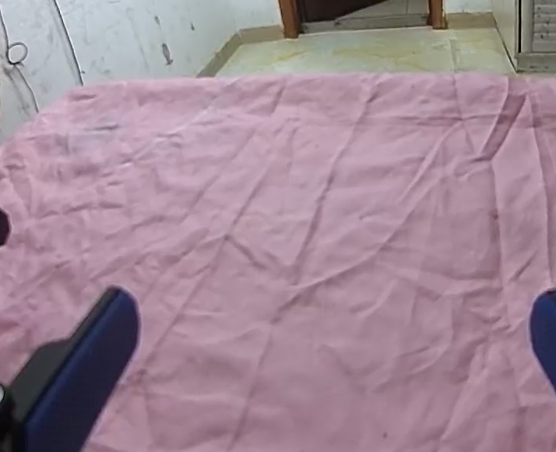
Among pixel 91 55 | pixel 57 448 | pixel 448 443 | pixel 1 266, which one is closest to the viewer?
pixel 57 448

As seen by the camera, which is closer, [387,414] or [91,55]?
[387,414]

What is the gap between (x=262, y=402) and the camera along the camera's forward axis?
0.521 feet

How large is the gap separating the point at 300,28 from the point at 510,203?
2583 millimetres

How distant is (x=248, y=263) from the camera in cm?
21.2

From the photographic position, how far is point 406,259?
0.636ft

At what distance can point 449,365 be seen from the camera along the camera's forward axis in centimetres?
15.3

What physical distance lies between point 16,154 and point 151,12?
1.679 metres

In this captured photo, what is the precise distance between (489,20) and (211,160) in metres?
2.429

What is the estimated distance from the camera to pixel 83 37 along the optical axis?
4.634ft

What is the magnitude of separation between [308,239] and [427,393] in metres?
0.091

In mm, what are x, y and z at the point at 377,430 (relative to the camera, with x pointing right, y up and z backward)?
(30, -66, -142)

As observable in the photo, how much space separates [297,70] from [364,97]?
6.583ft

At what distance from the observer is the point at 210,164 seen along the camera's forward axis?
27.9 cm

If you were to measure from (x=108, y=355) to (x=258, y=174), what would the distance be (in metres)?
0.174

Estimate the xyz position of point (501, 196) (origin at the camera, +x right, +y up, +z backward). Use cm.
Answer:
(10.3, 1.2, -20.6)

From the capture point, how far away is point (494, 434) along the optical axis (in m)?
0.129

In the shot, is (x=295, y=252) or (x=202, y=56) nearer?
(x=295, y=252)

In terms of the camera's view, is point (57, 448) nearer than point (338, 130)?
Yes

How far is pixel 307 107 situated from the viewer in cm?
30.4

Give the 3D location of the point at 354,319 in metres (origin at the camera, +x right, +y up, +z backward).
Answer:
(0.028, -0.036, -0.177)

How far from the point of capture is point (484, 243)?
0.189 metres

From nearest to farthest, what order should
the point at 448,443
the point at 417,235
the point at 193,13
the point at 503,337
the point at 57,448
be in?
the point at 57,448, the point at 448,443, the point at 503,337, the point at 417,235, the point at 193,13
